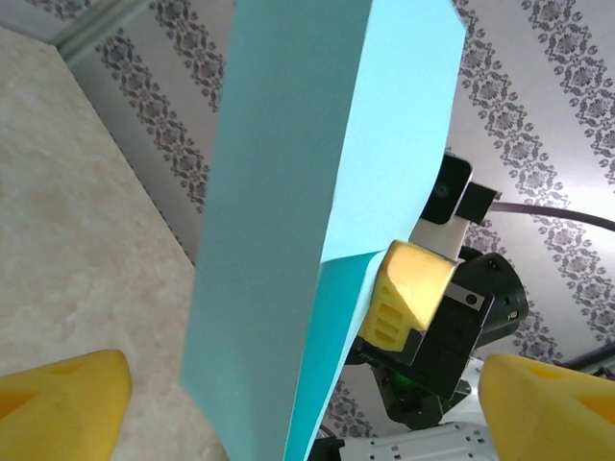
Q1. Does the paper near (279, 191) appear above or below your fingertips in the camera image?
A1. Above.

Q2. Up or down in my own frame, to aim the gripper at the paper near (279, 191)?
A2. Up.

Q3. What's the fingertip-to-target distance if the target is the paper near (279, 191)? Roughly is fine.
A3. 5 cm.

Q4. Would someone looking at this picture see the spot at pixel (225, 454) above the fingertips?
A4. No.

